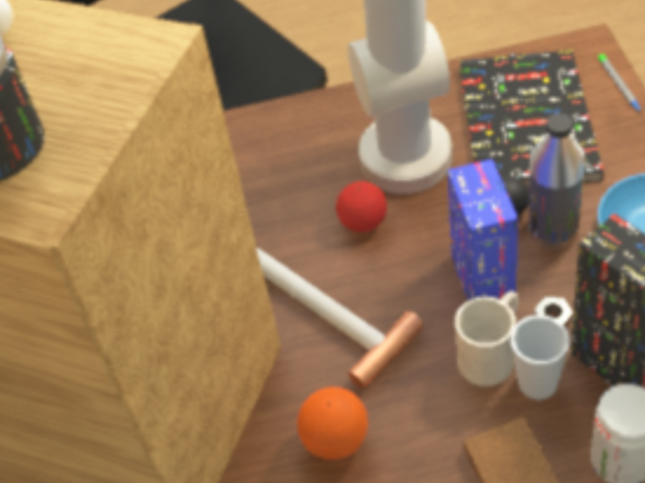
Range to the bottle at (x=557, y=186), in centimetres? Use a full sentence. The estimated depth of the bottle at (x=557, y=186) from the camera is 140 centimeters.
hey which is further back, the jar at (x=625, y=434) or the spot at pixel (x=261, y=362)
Use a full sentence. Comparing how far the jar at (x=625, y=434) and the spot at pixel (x=261, y=362) are from the camera, the farther is the spot at pixel (x=261, y=362).
Report the depth value at the spot at pixel (x=83, y=479). [centimetres] Use a full sentence. From where the picture was taken, the spot at pixel (x=83, y=479) is about 127 centimeters away.
